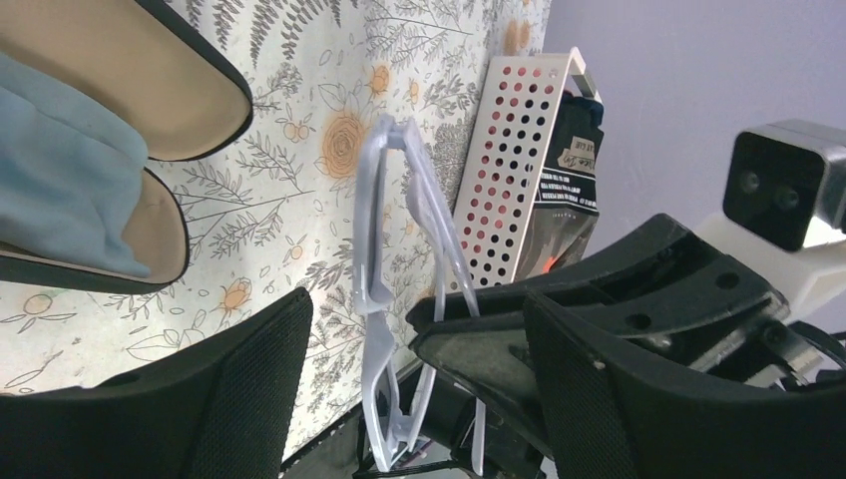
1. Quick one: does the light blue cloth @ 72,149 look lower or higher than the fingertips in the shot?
higher
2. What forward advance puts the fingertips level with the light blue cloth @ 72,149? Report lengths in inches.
1.5 inches
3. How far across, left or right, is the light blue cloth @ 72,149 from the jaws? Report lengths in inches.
4.7 inches to the left
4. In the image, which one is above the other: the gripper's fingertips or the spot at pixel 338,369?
the gripper's fingertips
